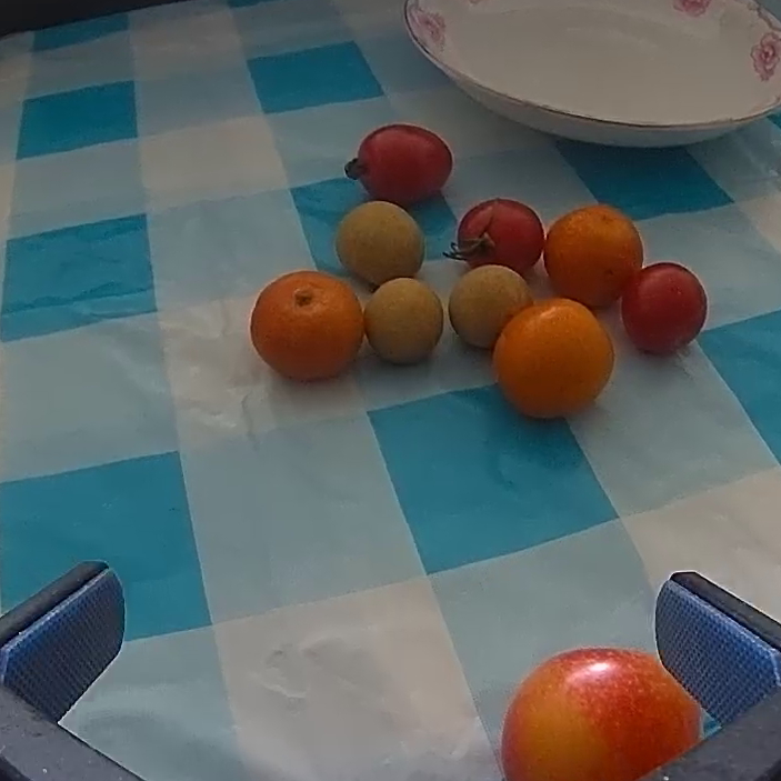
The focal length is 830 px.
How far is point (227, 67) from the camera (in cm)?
38.0
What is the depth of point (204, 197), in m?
0.312
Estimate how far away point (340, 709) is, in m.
0.186
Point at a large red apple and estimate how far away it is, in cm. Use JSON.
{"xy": [592, 722], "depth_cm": 14.6}
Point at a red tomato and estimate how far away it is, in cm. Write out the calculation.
Pixel: (660, 301)
Opposite edges: (644, 268), (682, 345)
Span in pixels = √((682 - 644)² + (345 - 268)²) = 86 px
True span ≈ 2.7 cm
Distance = focal length · true span / span in pixels = 830 · 2.7 / 86 = 26.1 cm
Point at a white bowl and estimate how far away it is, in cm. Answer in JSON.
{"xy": [592, 44], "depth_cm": 37.6}
